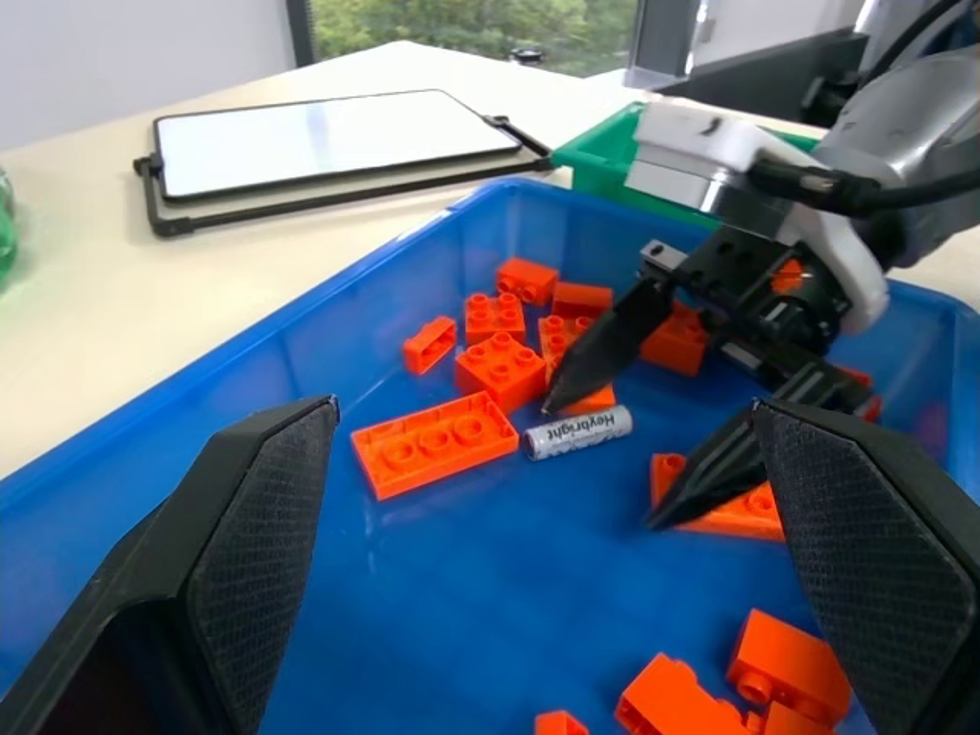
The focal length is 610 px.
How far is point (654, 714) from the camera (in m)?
0.160
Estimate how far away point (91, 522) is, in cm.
17.8
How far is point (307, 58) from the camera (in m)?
0.889
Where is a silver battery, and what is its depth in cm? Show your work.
Position in the image: (587, 429)
Opposite edges: (524, 447), (631, 418)
Size in pixels = √((631 - 524)² + (447 - 418)²) = 111 px
Physical size ≈ 4.6 cm
Depth = focal length · physical size / size in pixels = 610 · 4.6 / 111 = 25.3 cm
